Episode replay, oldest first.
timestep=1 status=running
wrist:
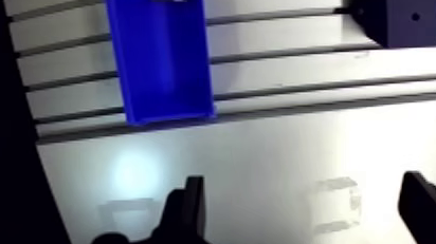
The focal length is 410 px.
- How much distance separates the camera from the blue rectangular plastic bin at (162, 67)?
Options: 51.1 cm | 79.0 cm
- 51.1 cm
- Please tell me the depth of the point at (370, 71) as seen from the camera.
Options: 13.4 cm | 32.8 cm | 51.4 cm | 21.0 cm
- 51.4 cm
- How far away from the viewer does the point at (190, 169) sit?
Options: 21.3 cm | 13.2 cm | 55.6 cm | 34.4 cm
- 55.6 cm
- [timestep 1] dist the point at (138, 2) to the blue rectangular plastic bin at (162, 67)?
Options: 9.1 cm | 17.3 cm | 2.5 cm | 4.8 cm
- 9.1 cm
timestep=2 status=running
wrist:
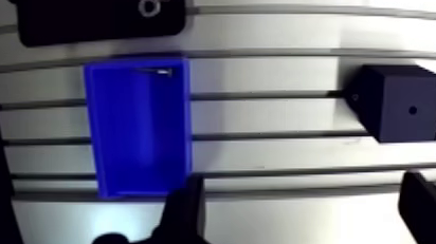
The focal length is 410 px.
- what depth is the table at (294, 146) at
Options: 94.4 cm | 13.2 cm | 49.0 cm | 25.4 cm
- 49.0 cm
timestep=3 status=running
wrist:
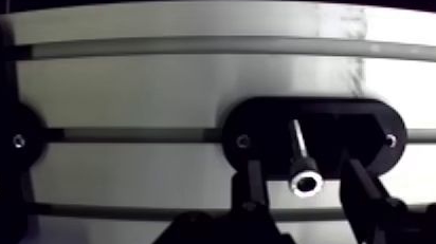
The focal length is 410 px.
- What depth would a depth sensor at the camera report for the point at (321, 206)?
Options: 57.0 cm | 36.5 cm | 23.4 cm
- 23.4 cm
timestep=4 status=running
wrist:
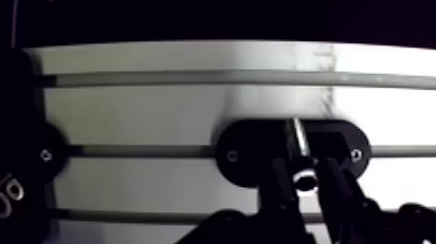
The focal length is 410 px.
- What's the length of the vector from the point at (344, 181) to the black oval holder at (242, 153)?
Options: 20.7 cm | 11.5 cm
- 11.5 cm
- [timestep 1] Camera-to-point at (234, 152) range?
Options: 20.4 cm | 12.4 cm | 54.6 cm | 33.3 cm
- 54.6 cm
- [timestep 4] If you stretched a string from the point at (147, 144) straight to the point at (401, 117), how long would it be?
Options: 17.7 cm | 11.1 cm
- 17.7 cm
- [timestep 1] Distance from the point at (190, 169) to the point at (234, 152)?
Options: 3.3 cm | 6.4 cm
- 6.4 cm
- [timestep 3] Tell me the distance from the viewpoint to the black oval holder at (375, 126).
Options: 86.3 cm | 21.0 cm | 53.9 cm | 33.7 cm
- 21.0 cm
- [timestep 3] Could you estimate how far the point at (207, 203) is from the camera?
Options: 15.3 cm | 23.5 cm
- 23.5 cm
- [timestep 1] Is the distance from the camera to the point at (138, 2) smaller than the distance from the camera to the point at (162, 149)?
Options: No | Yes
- Yes
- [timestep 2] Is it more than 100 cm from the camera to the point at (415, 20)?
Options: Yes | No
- No
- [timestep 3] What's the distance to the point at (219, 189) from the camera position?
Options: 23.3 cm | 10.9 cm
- 23.3 cm
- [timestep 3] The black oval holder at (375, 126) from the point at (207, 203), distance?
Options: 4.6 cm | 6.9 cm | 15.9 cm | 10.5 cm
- 10.5 cm
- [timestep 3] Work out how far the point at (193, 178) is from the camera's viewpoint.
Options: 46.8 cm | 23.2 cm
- 23.2 cm
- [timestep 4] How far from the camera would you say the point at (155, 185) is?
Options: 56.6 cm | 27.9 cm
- 27.9 cm
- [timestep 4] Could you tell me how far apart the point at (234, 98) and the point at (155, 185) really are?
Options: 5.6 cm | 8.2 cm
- 8.2 cm
